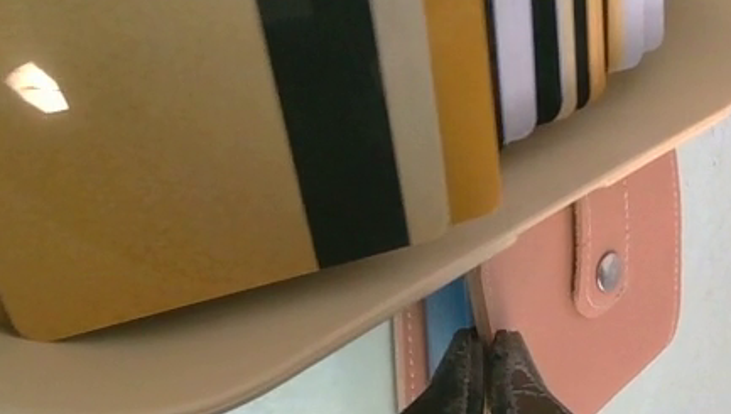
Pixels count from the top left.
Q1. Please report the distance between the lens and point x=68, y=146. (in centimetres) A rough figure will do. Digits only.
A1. 8

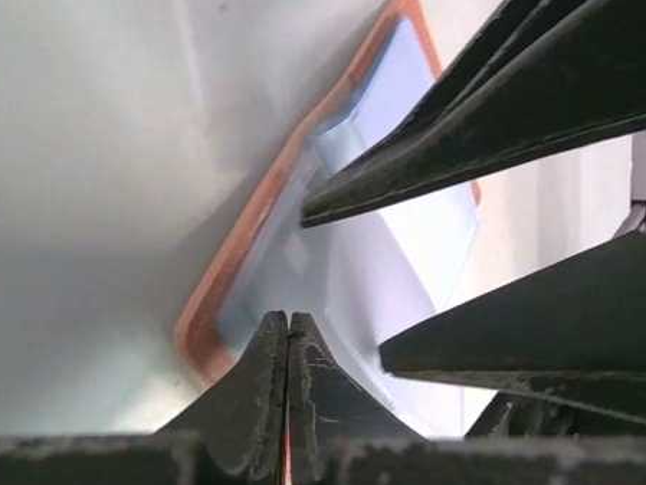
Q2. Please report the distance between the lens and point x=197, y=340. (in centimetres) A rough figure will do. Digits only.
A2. 14

